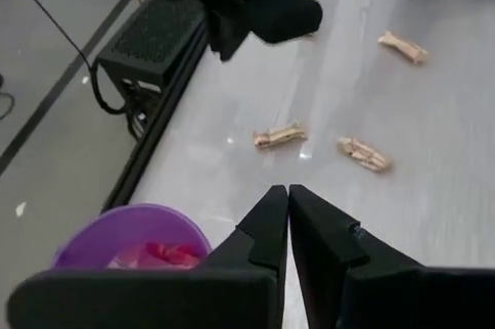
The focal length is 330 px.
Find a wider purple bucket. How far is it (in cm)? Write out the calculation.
Position in the image: (142, 223)
Edges: (69, 241), (200, 229)
Apparent span = sqrt((200 - 69)**2 + (241 - 229)**2) = 132 px
Actual span ~ 11.7 cm
Distance from the camera = focal length * actual span / apparent span = 330 * 11.7 / 132 = 29.2 cm
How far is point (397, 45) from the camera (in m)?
0.528
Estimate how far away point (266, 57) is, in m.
0.550
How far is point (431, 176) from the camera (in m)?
0.420
